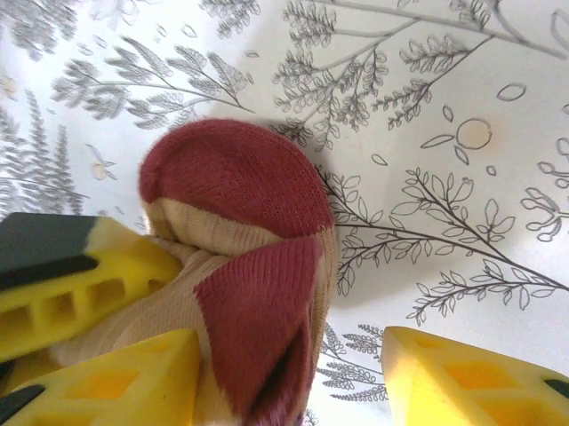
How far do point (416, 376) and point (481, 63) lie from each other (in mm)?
84

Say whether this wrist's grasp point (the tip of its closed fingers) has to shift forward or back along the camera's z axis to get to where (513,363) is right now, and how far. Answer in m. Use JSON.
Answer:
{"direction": "back", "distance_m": 0.025}

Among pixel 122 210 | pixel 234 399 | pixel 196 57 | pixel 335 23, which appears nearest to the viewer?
pixel 234 399

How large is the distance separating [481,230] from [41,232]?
14.1cm

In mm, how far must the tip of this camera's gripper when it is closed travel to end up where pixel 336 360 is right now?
51

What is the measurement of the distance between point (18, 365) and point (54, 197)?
107mm

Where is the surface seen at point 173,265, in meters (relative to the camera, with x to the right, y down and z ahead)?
(-0.042, 0.020, 0.128)

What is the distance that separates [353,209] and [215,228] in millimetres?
49

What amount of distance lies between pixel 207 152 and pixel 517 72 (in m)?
0.09

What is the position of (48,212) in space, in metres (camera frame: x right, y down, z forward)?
(-0.132, 0.000, 0.190)

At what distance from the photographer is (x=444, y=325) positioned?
115 millimetres

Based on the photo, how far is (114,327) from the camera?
0.10 metres

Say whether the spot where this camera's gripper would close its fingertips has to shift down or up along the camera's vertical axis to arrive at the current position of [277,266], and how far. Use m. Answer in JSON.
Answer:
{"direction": "up", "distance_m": 0.020}

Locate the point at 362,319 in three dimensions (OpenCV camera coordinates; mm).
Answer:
(27, 39, 127)

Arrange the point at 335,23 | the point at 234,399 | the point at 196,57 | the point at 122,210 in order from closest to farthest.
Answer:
the point at 234,399
the point at 335,23
the point at 196,57
the point at 122,210

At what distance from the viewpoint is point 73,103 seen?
16.4 cm

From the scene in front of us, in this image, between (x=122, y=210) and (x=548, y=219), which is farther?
(x=122, y=210)

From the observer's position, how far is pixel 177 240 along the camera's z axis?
0.460 ft

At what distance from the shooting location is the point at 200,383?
3.51 inches

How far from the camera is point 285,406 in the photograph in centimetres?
8.6

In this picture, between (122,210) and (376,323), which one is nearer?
(376,323)

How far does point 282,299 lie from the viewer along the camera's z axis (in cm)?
9.3

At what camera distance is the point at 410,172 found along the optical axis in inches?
4.31

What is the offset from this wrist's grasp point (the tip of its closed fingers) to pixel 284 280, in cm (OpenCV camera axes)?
(-0.2, -1.7, 0.3)

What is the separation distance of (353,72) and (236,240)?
0.07 meters

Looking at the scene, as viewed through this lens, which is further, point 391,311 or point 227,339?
point 391,311

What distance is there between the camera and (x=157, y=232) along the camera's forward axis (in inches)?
5.67
